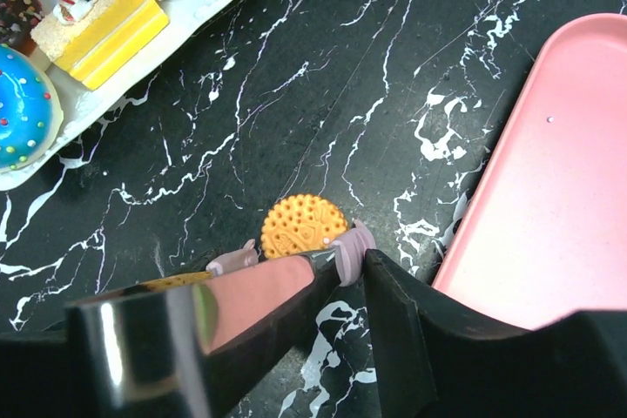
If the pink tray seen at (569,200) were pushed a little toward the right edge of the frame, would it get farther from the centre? yes
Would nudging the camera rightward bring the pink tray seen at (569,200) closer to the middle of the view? yes
